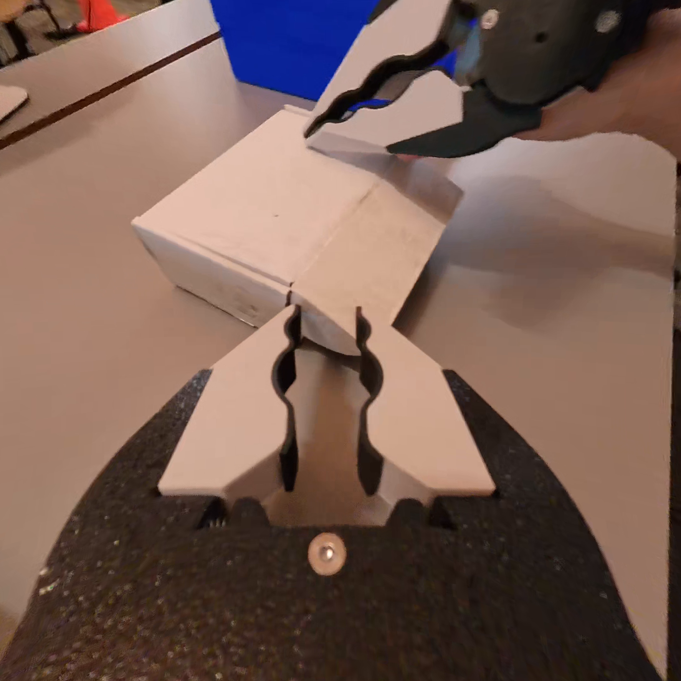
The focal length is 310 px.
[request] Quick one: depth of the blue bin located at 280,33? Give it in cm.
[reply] 31.2
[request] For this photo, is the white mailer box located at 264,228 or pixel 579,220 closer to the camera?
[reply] white mailer box located at 264,228
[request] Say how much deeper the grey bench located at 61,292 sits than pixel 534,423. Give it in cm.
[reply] 3.5
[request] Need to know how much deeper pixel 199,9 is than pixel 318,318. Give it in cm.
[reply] 35.3
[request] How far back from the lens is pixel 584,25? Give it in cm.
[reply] 12.2
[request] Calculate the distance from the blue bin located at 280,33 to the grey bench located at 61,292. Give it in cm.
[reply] 32.4
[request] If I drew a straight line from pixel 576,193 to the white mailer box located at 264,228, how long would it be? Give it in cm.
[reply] 28.0
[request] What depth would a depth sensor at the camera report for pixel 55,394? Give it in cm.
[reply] 17.3
